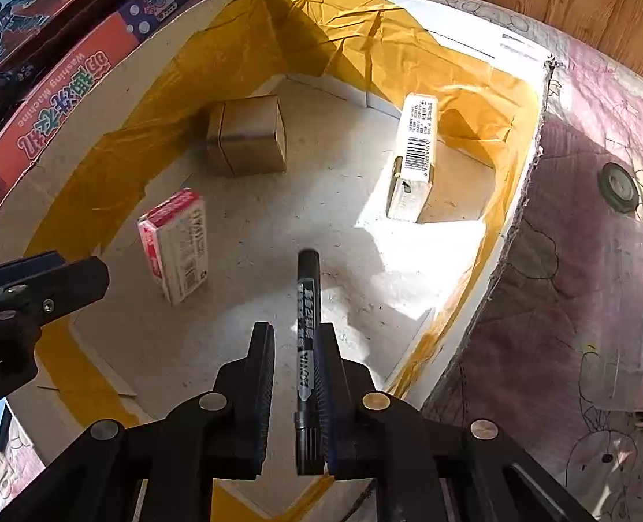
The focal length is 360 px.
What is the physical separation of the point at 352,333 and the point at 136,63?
8.86 inches

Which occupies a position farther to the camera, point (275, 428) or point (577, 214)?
point (577, 214)

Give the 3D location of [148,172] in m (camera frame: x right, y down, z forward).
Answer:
(-0.130, -0.066, 0.239)

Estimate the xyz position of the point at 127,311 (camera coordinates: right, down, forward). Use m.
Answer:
(-0.145, 0.040, 0.237)

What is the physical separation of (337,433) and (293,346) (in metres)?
0.15

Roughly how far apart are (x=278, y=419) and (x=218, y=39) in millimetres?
272

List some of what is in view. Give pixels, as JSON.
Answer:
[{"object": "black marker", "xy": [307, 347]}]

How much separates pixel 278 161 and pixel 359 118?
0.09m

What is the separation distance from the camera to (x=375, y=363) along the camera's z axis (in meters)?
0.21

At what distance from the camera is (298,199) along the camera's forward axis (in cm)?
26.0

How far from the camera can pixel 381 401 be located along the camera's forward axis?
0.08 m

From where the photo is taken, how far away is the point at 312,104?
0.29 metres

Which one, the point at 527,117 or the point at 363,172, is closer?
the point at 527,117

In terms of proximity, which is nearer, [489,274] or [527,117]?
[489,274]

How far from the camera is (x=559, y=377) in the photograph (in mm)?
196

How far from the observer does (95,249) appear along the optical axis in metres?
0.23

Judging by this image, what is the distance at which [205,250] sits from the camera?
0.720 ft

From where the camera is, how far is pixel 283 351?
221 mm
